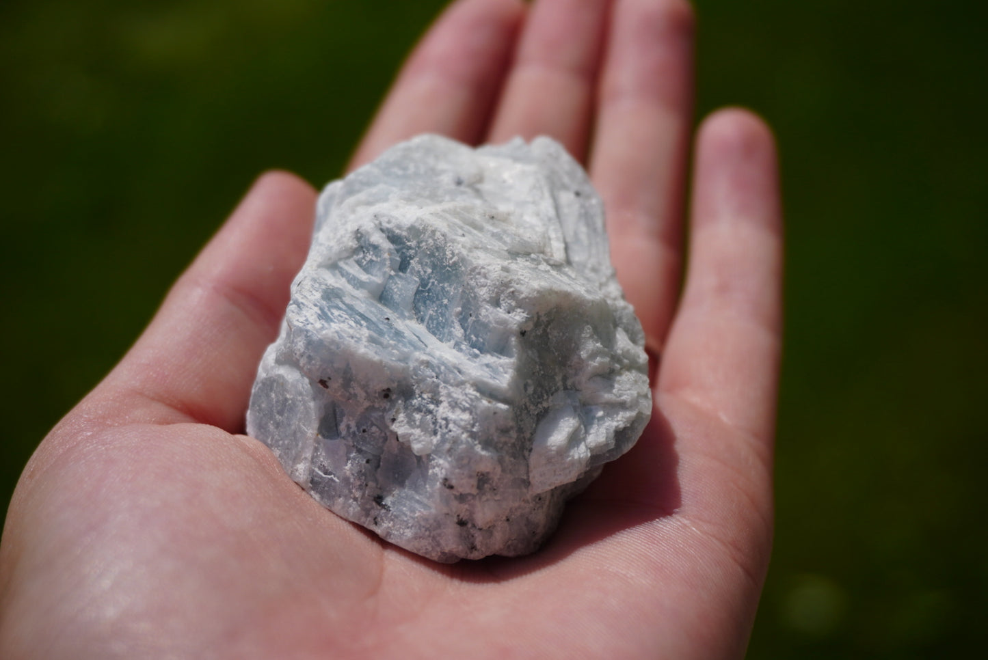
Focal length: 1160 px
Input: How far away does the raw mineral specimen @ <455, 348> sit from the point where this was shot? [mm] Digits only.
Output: 165
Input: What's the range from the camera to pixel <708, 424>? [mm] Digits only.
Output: 188
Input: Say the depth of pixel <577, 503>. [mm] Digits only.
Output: 180
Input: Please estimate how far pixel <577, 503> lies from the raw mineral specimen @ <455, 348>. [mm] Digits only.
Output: 34
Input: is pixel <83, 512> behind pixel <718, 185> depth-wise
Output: No
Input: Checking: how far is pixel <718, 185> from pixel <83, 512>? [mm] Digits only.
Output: 137
